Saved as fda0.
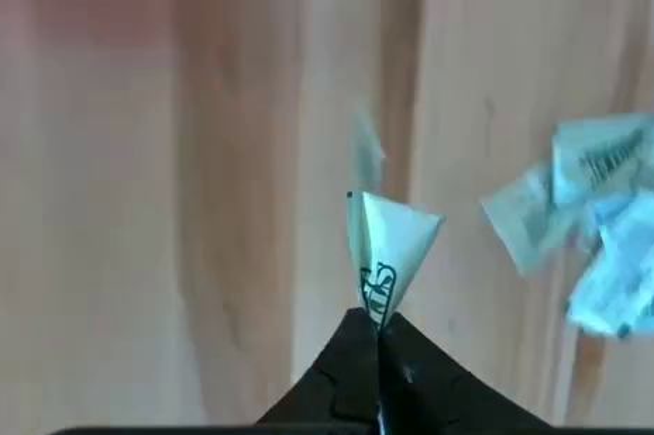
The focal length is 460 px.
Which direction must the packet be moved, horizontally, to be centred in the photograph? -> left
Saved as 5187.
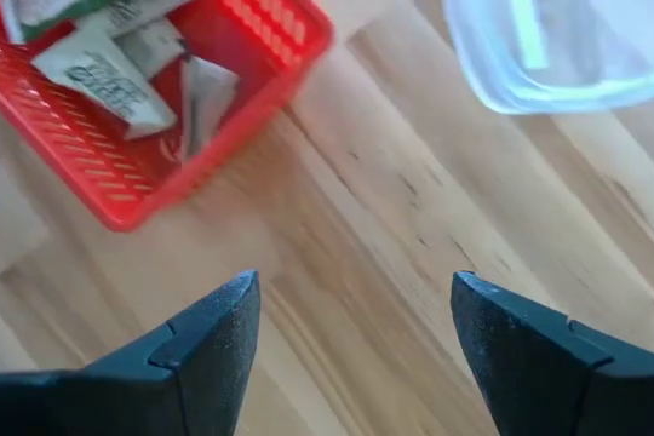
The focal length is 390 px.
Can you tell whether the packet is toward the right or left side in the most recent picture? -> left
